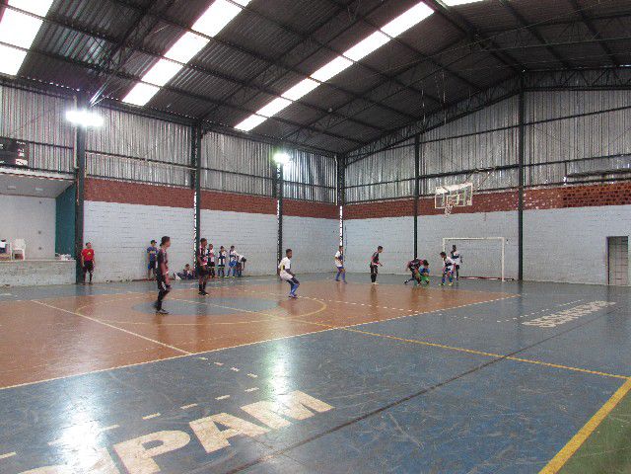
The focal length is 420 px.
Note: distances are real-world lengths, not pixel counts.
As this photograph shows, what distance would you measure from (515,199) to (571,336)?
19.6 metres

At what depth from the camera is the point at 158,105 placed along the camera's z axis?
79.4 ft

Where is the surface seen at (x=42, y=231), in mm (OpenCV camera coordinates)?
(-15169, -302, 23562)

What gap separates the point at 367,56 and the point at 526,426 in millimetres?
20643

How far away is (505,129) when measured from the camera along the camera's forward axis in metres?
27.4

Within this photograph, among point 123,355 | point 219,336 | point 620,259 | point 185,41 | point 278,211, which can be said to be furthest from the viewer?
point 278,211

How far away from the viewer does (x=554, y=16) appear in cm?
1836

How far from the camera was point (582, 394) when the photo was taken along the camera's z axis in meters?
5.49

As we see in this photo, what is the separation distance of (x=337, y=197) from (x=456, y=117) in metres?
11.5

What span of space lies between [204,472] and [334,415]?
5.50 feet

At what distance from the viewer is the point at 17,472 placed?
138 inches

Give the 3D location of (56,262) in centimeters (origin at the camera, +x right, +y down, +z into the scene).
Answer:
(-1307, 127, 2139)

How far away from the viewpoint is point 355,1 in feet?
58.3

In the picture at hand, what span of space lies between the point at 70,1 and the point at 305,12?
29.6 ft

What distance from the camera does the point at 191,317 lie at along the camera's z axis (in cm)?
1145

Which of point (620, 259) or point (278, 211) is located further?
point (278, 211)

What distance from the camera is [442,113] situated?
30.2m

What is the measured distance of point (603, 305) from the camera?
46.8 feet

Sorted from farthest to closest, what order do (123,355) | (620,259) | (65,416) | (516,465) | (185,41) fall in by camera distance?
1. (620,259)
2. (185,41)
3. (123,355)
4. (65,416)
5. (516,465)

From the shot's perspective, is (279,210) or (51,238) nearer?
(51,238)

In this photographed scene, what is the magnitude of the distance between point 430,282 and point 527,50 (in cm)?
1365

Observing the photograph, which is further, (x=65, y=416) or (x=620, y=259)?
(x=620, y=259)

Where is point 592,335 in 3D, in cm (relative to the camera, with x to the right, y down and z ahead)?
(601, 213, 920)
